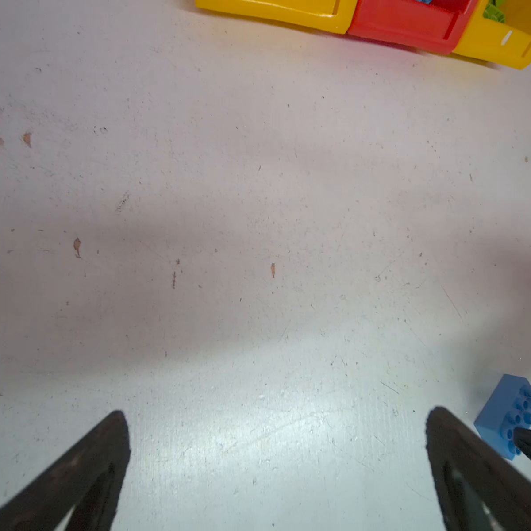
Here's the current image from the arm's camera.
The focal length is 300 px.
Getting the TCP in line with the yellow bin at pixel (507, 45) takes 23.8 cm right and 13.5 cm up.
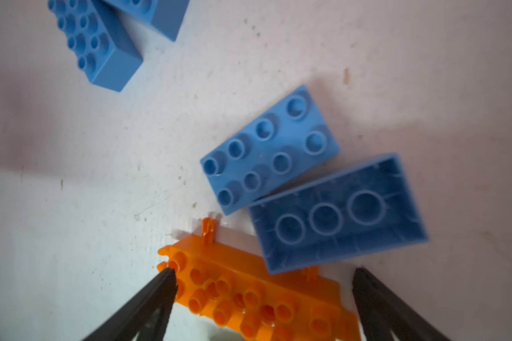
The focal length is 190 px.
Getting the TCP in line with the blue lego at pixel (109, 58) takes 10.0 cm left and 9.3 cm up.
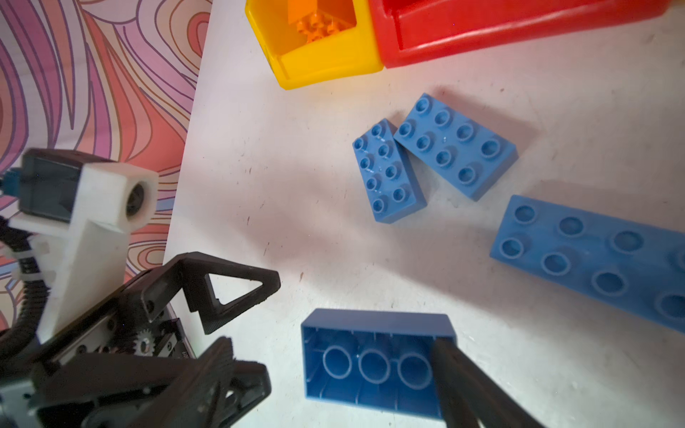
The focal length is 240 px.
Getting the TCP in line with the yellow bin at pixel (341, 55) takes 0.5 cm right and 10.7 cm up.
